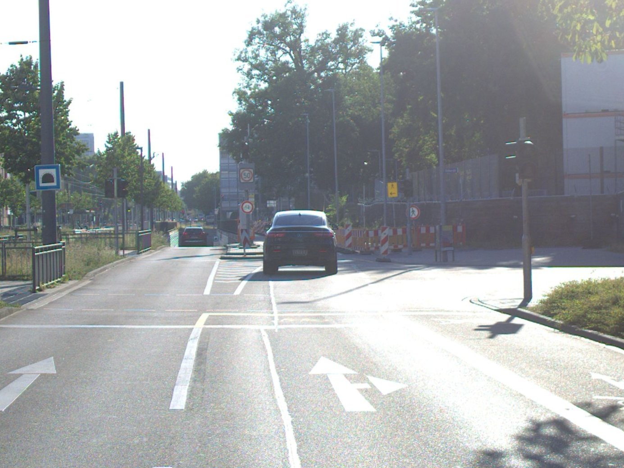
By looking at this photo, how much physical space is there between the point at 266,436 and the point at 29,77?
120 feet

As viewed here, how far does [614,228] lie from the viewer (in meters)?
63.8

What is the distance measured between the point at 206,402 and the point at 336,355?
464 cm

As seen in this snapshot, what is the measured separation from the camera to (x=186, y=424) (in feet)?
38.1

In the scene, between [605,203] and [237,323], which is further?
[605,203]

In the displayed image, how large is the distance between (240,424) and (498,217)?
5523cm

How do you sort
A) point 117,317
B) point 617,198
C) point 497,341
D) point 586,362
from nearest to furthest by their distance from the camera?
point 586,362, point 497,341, point 117,317, point 617,198

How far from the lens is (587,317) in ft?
69.4

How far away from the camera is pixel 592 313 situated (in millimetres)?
21046

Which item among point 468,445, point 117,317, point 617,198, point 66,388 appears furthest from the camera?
point 617,198

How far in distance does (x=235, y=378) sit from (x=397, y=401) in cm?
226

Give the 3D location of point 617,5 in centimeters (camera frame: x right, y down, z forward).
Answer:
(455, -338, 2298)

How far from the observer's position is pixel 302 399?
43.7ft

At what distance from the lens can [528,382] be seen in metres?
14.7

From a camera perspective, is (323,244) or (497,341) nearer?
(497,341)

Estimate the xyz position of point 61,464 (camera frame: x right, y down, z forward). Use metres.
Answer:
(-1.59, 1.45, 9.80)

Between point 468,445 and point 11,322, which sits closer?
point 468,445

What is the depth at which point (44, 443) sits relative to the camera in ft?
34.5

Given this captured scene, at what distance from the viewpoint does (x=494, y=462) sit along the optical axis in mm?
9869

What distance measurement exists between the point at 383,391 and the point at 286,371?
215cm

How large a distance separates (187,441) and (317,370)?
206 inches

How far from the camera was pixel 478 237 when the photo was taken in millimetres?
66023

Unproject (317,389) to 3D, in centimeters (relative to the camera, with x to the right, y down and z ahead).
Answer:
(5, 142, 1415)
